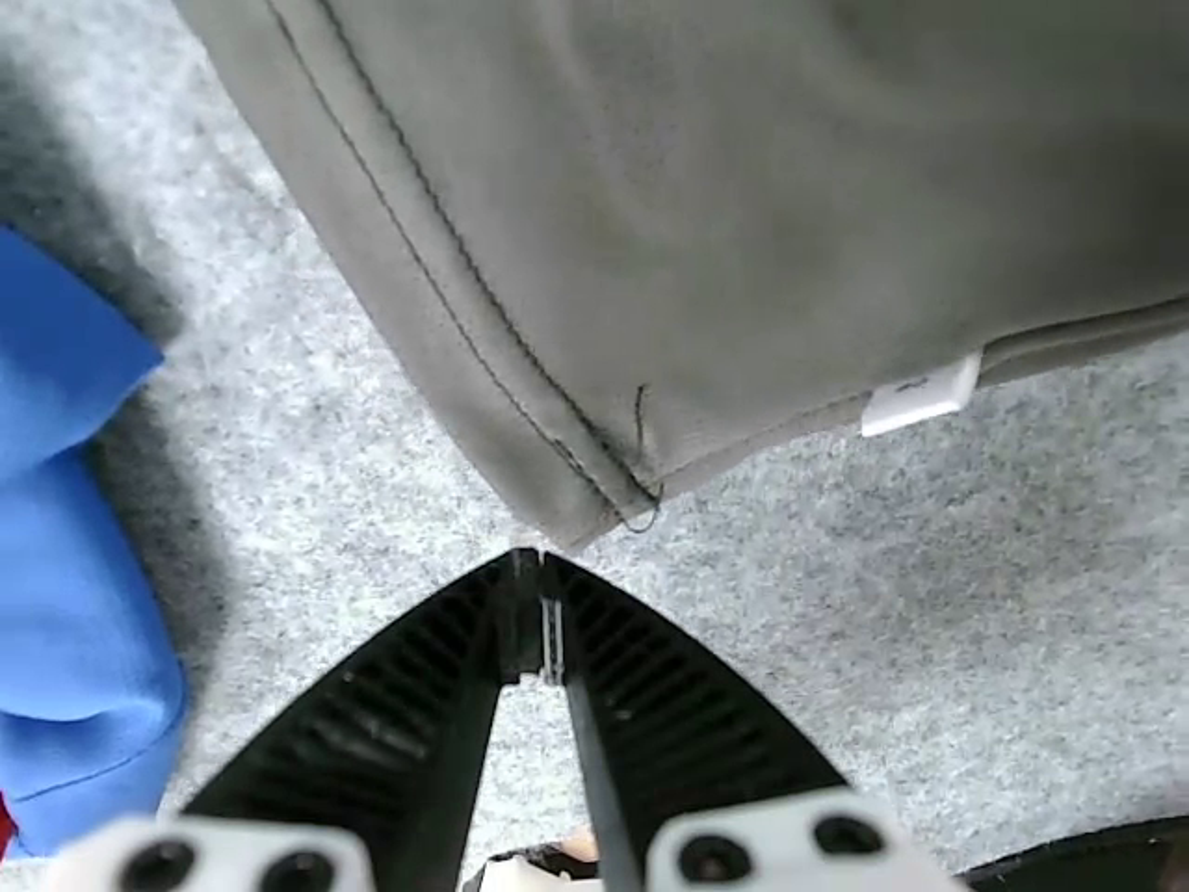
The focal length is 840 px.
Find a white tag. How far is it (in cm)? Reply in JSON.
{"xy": [918, 393], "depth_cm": 14.4}
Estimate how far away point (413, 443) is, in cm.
16.0
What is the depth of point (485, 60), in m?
0.12
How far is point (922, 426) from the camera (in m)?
0.16
